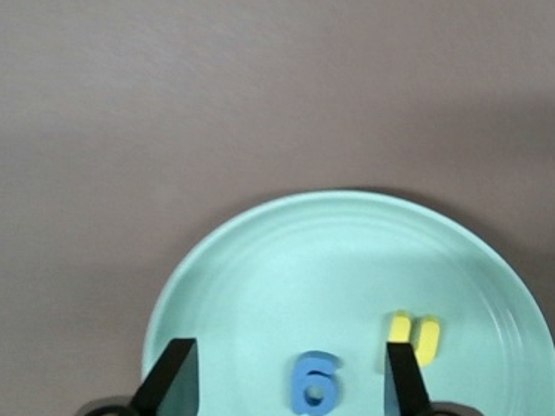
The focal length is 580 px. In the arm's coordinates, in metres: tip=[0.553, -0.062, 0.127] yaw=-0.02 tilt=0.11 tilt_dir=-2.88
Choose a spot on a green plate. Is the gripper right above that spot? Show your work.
Green plate: at (310, 271)
Going straight down, the gripper lands at: (332, 264)
Gap right in the picture: about -0.011 m
Gap up in the picture: about -0.004 m
Picture right, in the arm's axes = (cos(yaw), sin(yaw)) = (cos(-0.02), sin(-0.02)) = (1.000, -0.020)
Picture up, in the arm's axes = (-sin(yaw), cos(yaw)) = (0.020, 1.000)
Move = gap right * picture right + gap up * picture up = -0.011 * (1.000, -0.020) + (-0.004) * (0.020, 1.000) = (-0.011, -0.004) m
Target = tip + move = (0.553, -0.062) + (-0.011, -0.004) = (0.542, -0.066) m
Distance to move = sqrt((-0.011)^2 + (-0.004)^2) = 0.012 m
Lined up (within 0.02 m)? 0.012 < 0.02, so yes
